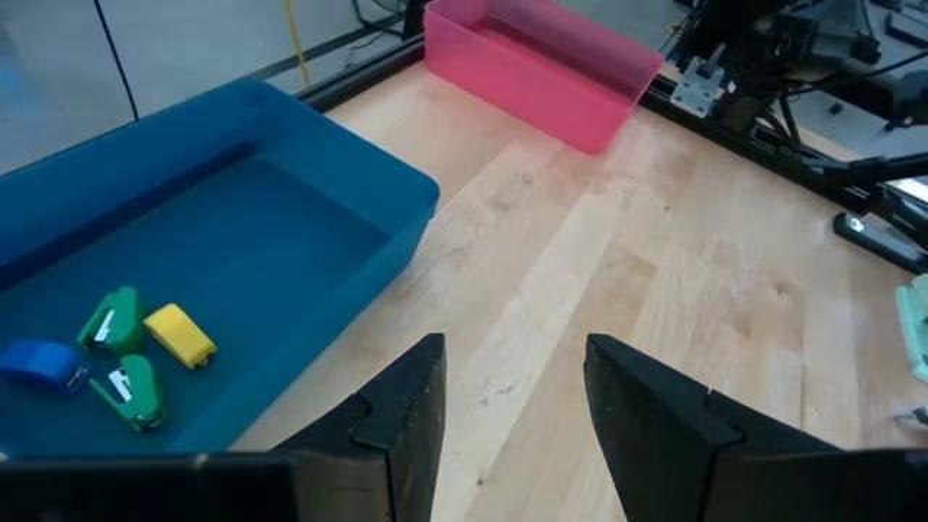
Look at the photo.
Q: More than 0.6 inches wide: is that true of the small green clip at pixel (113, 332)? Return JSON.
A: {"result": true}
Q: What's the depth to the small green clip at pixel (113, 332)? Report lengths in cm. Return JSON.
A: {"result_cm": 26.3}
